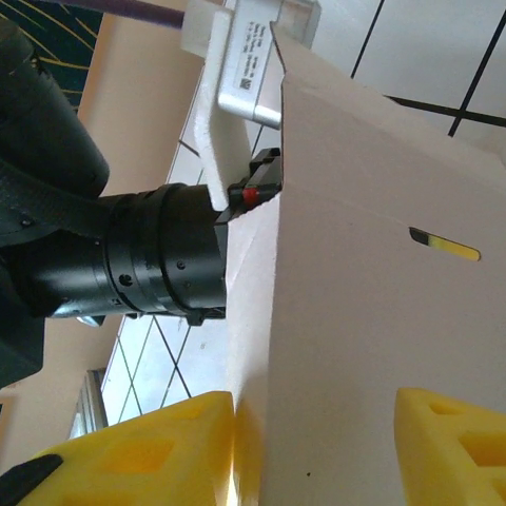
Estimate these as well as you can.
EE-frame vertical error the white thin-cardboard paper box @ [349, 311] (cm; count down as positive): -1.2
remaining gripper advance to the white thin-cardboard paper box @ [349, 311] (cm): 2.1
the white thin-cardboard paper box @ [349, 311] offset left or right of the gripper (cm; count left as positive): -0.9
